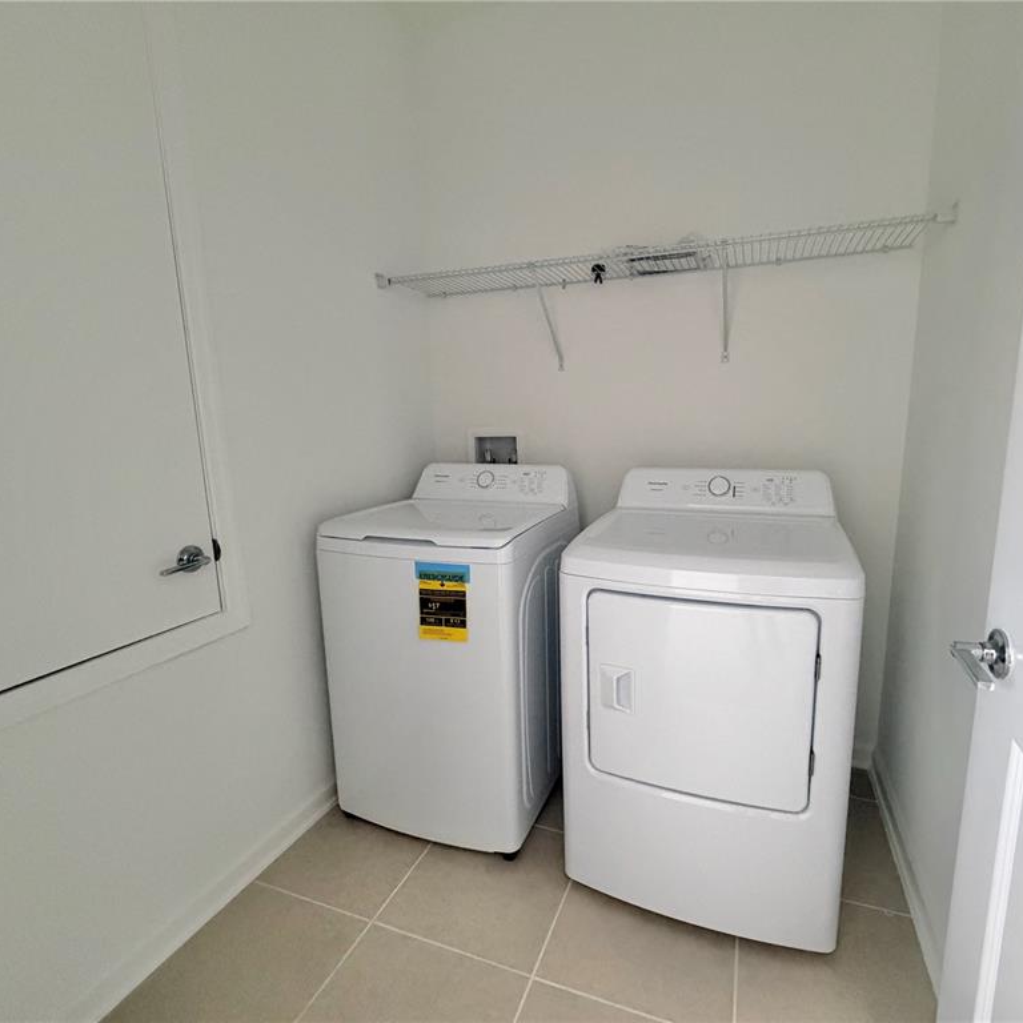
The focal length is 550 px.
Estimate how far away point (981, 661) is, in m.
0.77
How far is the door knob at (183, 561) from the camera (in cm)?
133.3
